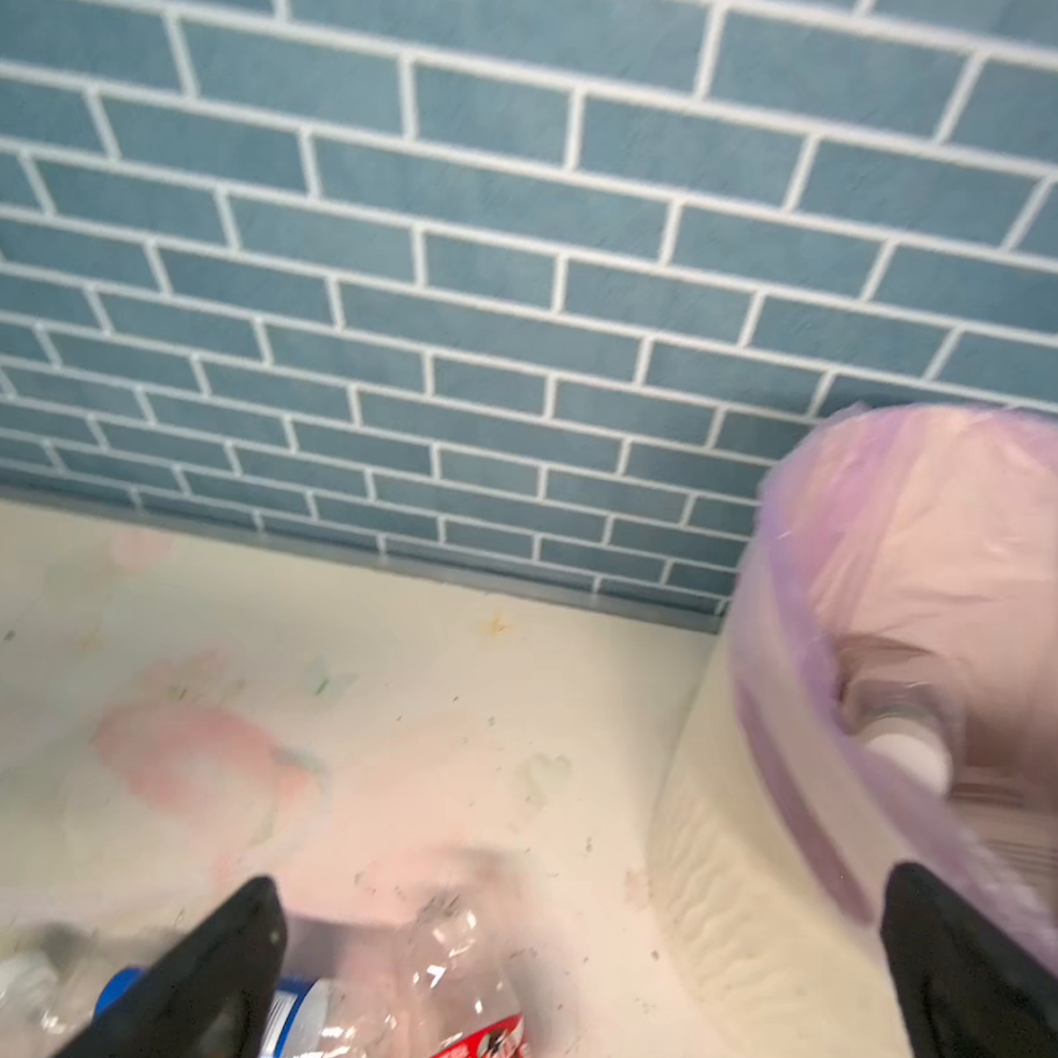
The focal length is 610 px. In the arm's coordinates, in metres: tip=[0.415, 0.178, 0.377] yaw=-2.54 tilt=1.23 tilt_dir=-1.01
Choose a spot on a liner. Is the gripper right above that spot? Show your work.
Liner: pixel (1006, 511)
Spot straight below the gripper: below the image
Gap right in the image ≈ 0.253 m
Gap up in the image ≈ 0.219 m
Image right, in the arm's axes = (cos(yaw), sin(yaw)) = (cos(-2.54), sin(-2.54)) = (-0.824, -0.566)
Image up, in the arm's axes = (-sin(yaw), cos(yaw)) = (0.566, -0.824)
Move = gap right * image right + gap up * image up = 0.253 * (-0.824, -0.566) + 0.219 * (0.566, -0.824) = (-0.085, -0.324) m
Target = tip + move = (0.415, 0.178) + (-0.085, -0.324) = (0.330, -0.146) m
Distance to move = sqrt((-0.085)^2 + (-0.324)^2) = 0.335 m
Lined up (within 0.02 m)? 0.335 >= 0.02, so no
